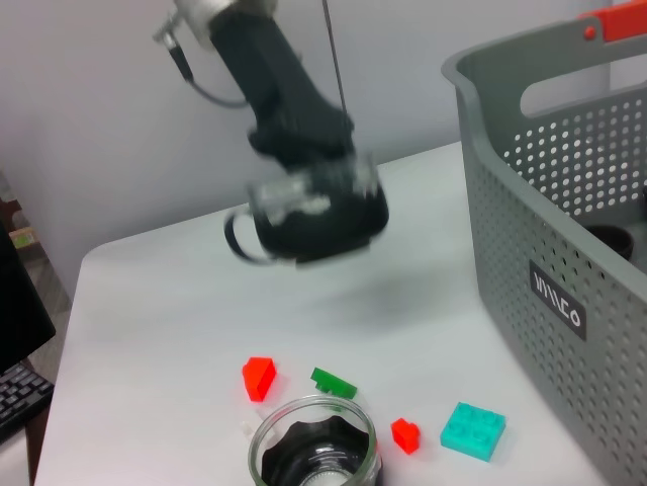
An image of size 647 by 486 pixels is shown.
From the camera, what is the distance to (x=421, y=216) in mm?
638

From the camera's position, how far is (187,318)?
571mm

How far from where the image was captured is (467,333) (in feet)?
1.560

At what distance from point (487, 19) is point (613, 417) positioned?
1.800 ft

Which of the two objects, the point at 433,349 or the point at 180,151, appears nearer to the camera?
the point at 433,349

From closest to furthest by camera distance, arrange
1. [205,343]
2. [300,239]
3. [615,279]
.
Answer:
[615,279]
[300,239]
[205,343]

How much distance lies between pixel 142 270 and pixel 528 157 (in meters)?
0.411

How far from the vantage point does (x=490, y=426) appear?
1.274 ft

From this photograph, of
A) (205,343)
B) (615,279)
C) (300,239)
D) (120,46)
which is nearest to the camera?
(615,279)

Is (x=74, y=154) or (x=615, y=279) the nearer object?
(x=615, y=279)

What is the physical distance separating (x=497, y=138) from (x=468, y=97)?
0.112 metres

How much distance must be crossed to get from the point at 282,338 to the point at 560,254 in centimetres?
26.9

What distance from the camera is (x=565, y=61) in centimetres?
45.7

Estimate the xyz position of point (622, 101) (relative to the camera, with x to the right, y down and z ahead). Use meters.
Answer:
(0.229, -0.113, 0.484)

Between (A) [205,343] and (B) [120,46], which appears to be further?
(B) [120,46]

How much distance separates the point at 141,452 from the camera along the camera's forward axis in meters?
0.444

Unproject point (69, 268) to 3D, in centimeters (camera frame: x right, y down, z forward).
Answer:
(-32.2, 2.7, 76.2)

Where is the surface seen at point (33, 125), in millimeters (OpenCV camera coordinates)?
(-319, -131, 667)

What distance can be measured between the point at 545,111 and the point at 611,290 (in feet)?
0.782

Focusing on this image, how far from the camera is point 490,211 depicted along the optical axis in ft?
1.310

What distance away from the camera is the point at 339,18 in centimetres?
68.8

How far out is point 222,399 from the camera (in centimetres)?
47.1

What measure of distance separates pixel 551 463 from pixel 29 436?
2.132ft
